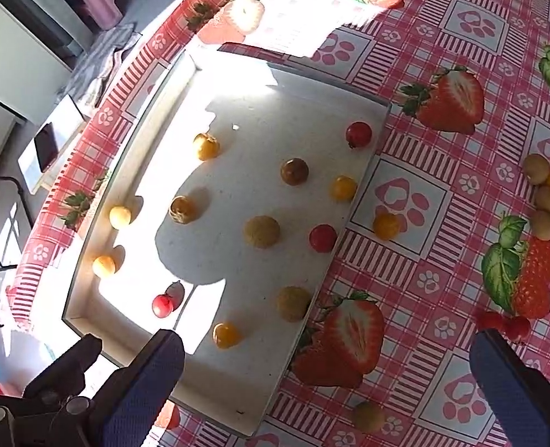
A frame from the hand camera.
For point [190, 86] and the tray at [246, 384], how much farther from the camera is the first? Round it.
approximately 7 cm
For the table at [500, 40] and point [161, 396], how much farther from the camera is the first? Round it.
approximately 19 cm
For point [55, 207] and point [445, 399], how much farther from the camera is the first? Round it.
approximately 6 cm
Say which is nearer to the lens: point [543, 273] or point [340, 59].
point [543, 273]
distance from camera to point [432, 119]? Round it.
approximately 27 cm
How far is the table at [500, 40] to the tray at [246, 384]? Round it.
approximately 43 cm
